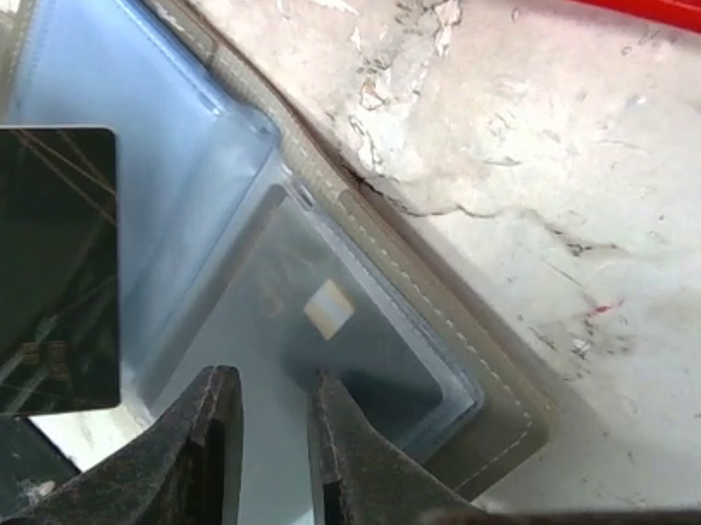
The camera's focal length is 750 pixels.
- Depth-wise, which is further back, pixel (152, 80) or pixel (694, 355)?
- pixel (152, 80)
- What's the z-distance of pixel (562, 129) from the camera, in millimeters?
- 123 millimeters
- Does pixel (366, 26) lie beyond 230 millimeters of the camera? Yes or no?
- no
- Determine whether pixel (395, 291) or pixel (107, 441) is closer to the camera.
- pixel (395, 291)
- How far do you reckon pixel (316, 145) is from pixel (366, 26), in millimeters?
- 24 millimeters
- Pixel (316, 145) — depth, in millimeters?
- 146 millimeters
